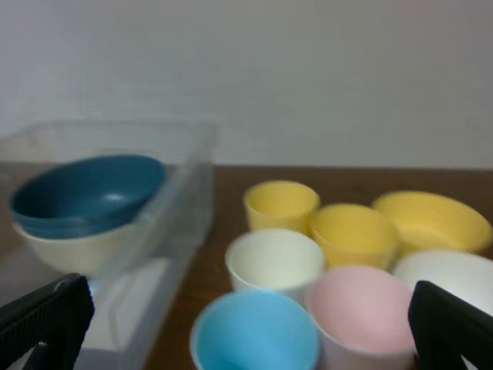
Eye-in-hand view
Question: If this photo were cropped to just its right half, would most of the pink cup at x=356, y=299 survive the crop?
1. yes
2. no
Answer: 1

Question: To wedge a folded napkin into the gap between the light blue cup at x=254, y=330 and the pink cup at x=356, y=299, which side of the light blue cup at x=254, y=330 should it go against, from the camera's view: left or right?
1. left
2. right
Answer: 2

